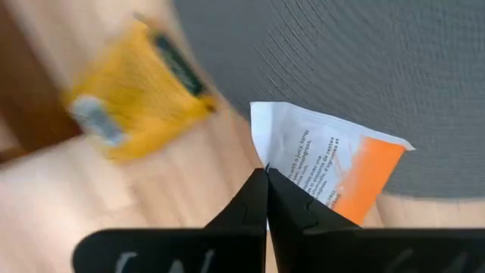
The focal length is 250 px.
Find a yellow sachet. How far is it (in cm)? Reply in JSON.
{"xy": [132, 87], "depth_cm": 13.7}
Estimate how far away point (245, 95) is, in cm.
14.3
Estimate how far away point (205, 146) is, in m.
0.154
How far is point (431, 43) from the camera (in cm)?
13.2
